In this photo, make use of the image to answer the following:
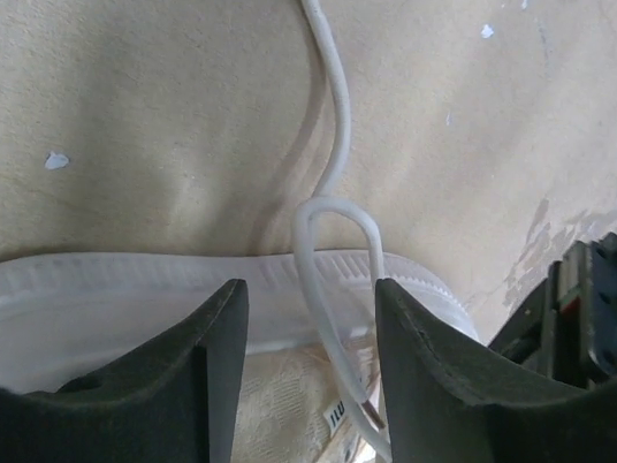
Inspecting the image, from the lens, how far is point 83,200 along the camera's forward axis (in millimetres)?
145

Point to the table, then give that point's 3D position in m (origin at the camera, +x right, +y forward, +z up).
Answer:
(50, 65), at (-0.063, 0.122, 0.041)

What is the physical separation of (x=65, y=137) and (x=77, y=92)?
1.3 cm

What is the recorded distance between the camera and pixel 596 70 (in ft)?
0.842

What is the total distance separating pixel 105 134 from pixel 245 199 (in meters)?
0.054

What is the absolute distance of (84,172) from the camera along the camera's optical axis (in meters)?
0.141

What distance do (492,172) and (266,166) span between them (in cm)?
13.5

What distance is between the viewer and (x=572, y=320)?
0.115 meters

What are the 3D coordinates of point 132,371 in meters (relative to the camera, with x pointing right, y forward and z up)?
(-0.028, 0.080, -0.022)

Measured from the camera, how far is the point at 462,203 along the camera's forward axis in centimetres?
25.4

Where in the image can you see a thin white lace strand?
[343, 122]

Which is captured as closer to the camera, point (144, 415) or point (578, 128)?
point (144, 415)

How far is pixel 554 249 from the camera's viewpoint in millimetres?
352

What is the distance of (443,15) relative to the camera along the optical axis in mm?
181

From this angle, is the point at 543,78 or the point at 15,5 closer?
the point at 15,5

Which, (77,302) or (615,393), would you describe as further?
(77,302)

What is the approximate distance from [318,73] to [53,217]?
0.093 metres

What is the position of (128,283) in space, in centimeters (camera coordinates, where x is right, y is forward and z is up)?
(-5.5, 15.2, -1.6)

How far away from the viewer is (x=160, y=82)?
0.139 metres
